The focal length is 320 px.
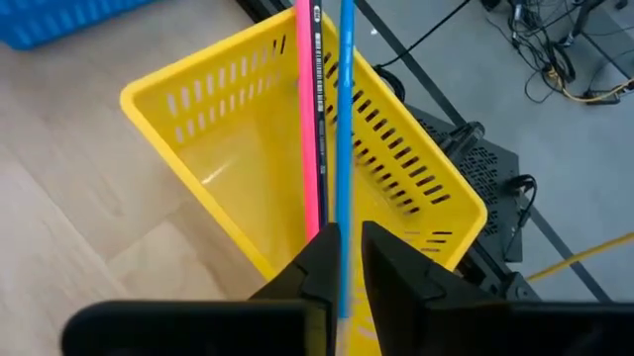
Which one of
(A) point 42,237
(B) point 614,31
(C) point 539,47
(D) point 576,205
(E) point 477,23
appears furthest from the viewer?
(B) point 614,31

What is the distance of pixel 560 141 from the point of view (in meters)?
1.74

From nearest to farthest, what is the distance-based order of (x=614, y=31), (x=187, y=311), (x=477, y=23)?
(x=187, y=311), (x=477, y=23), (x=614, y=31)

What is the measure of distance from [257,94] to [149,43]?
7.4 centimetres

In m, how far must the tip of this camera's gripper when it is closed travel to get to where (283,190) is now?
0.09

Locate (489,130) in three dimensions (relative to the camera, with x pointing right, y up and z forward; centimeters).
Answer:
(83.7, 24.6, 155.9)

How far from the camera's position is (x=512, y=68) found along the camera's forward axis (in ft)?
5.86

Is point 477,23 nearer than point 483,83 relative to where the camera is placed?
No

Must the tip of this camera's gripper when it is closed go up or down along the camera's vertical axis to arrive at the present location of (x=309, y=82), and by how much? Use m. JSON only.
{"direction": "up", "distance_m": 0.068}

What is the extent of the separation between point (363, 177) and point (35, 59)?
197mm

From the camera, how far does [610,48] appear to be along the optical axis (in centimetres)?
207.4

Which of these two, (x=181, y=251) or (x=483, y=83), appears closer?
(x=181, y=251)

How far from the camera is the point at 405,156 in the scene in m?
0.19

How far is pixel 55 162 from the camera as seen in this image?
0.519ft

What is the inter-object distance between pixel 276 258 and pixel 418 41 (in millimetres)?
1622

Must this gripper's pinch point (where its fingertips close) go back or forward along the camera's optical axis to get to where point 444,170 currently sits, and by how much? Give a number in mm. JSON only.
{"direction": "forward", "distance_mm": 68}

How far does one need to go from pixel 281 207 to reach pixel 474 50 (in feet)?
6.17

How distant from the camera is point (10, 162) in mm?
152

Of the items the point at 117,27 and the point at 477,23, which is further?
the point at 477,23

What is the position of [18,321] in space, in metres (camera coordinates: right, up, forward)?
(-0.128, -0.061, 0.136)

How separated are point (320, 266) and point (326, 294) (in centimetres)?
1.2

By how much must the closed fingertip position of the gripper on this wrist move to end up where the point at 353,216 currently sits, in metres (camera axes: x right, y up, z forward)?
(0.012, -0.005, 0.098)

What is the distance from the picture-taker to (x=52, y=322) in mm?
140

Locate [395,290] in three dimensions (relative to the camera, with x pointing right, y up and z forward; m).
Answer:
(0.017, -0.025, 0.072)

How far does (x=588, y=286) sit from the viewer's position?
58.83 inches

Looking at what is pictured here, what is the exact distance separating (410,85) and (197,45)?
4.579 ft

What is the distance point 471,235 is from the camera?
165 mm
